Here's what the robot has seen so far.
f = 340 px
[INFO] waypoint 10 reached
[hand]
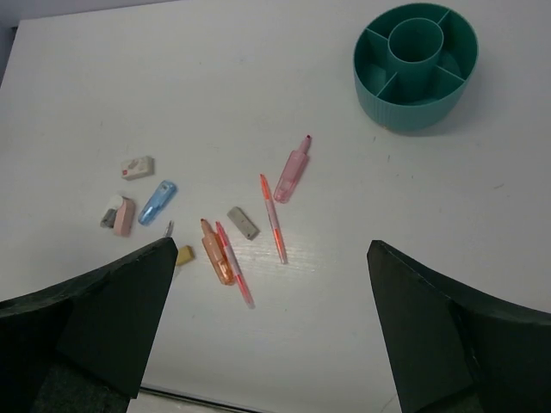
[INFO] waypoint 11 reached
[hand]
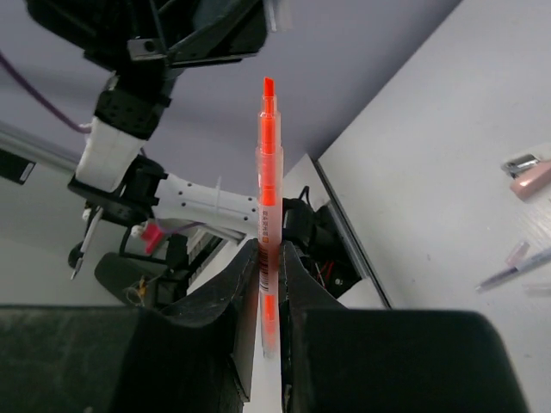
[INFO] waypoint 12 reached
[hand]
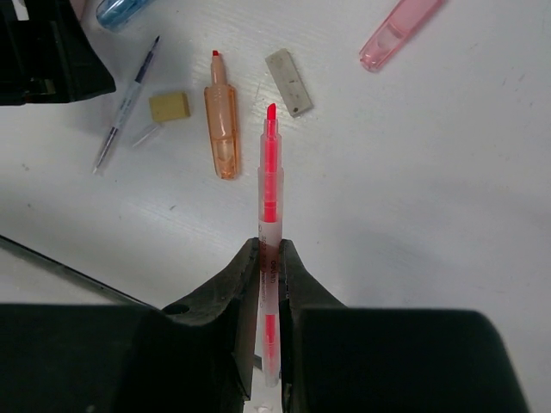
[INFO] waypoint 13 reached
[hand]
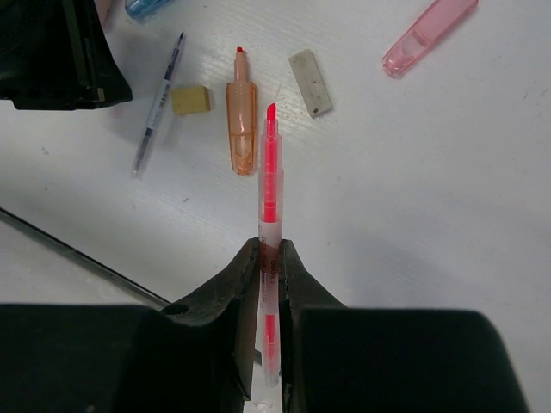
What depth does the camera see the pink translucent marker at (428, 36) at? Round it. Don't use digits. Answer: twenty-seven centimetres
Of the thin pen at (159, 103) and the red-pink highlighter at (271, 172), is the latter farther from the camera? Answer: nope
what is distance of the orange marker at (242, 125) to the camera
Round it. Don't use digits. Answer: thirty centimetres
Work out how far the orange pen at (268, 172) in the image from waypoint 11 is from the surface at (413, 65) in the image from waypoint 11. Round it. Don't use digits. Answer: sixty-eight centimetres
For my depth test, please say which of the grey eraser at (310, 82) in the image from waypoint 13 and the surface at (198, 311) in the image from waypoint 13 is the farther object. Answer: the grey eraser at (310, 82) in the image from waypoint 13
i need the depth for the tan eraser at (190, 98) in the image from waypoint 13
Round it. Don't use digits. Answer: thirty-one centimetres
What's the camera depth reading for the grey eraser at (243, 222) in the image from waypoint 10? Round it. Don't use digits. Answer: fifty-two centimetres
